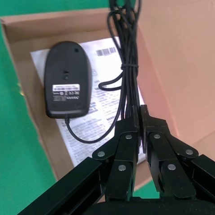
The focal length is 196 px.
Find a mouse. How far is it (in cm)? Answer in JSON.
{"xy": [67, 80], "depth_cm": 26.1}
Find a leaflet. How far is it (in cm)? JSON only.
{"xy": [108, 49], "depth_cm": 32.6}
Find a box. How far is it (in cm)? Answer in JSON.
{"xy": [25, 22], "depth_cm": 22.5}
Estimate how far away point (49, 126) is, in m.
0.264
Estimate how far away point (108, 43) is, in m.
0.328
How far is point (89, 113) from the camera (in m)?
0.294
